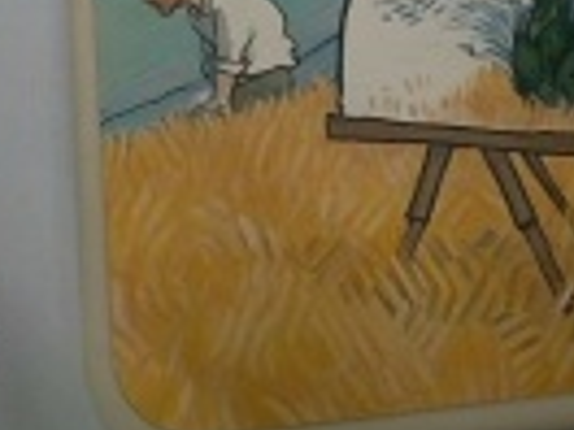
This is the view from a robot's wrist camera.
Point [228, 119] — depth?
Answer: 0.132 m.
distance from point [63, 141] to point [541, 97]?
Answer: 0.071 m.
Could you estimate how far point [158, 67] is from the camera?
Answer: 0.134 m.
Give me the depth of point [558, 228].
Answer: 0.130 m.
Checking: how far is point [384, 249] from my camera right now?
Answer: 0.129 m.
Point [341, 327] — depth?
Answer: 0.127 m.
Estimate how far from the lens point [541, 97] is.
Answer: 0.133 m.
Find out if point [63, 141] is farther than 0.1 m from the camera
Yes or no?
Answer: Yes.
